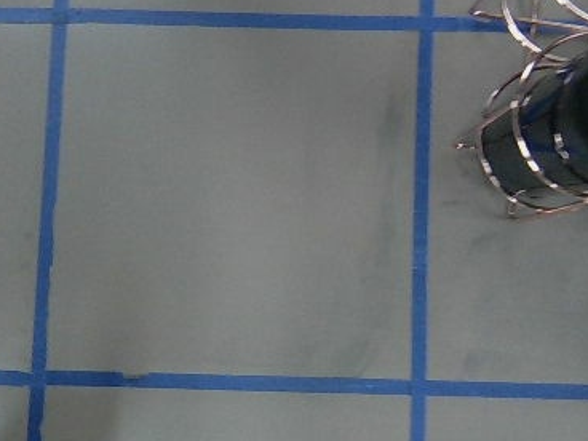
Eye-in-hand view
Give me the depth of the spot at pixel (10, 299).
Maybe 466 millimeters.
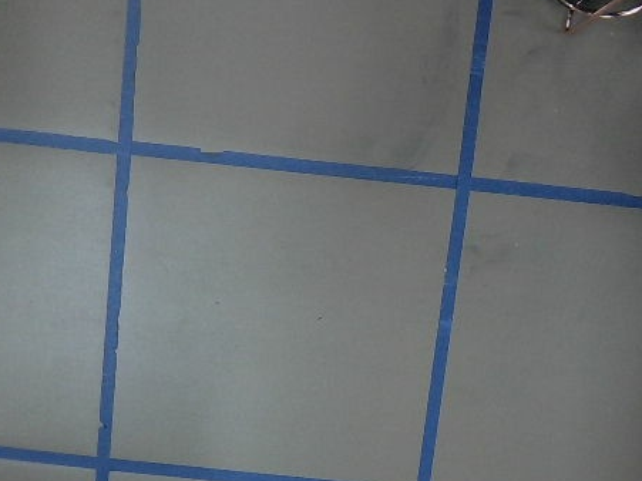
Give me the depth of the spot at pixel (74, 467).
Maybe 506 millimeters.
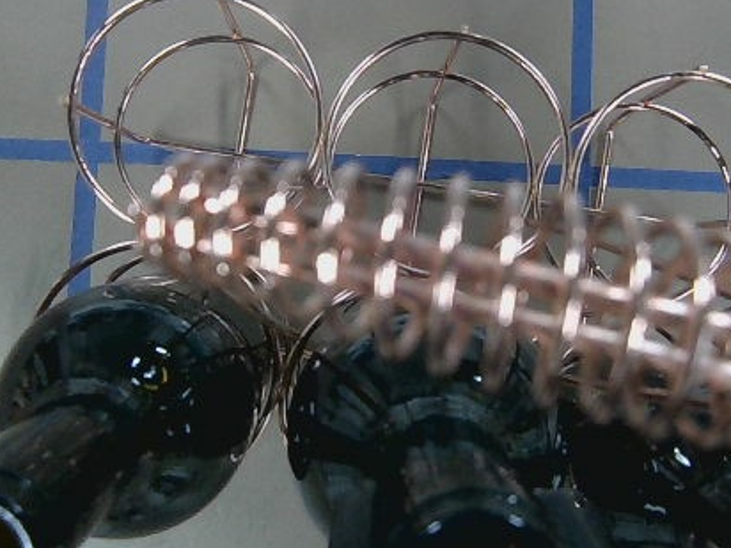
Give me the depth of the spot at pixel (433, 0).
Maybe 393 millimeters.
